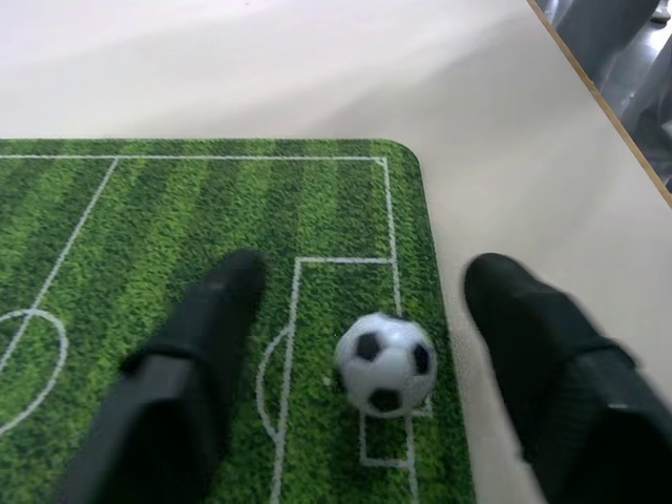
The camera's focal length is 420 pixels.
straight-line distance the ball near <384, 364> to the spot at pixel <142, 299> ... 0.09 m
viewer distance to the ball near <384, 364> ... 0.09 m
depth difference (the spot at pixel <441, 293> farther than the spot at pixel <470, 473>) ... 0.03 m
larger camera distance the spot at pixel <121, 313> or the spot at pixel <321, 23> ... the spot at pixel <321, 23>
spatial distance the spot at pixel <561, 255> to the spot at pixel <470, 473> ... 0.08 m
